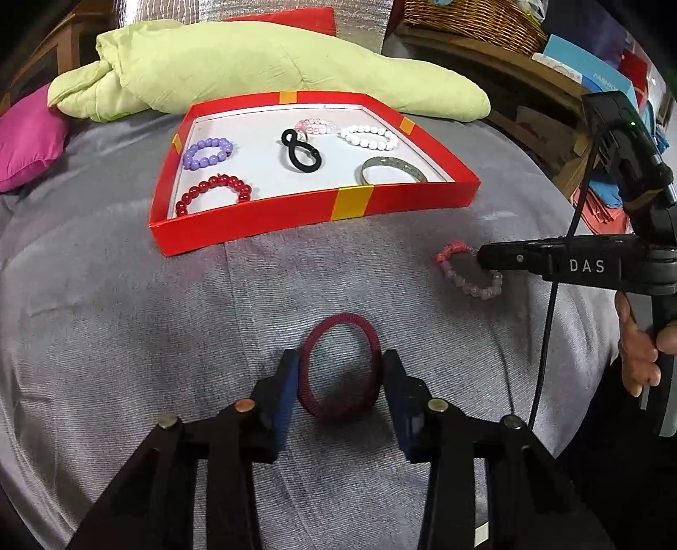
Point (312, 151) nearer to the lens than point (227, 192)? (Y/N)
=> N
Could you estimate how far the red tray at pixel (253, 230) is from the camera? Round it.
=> 16 cm
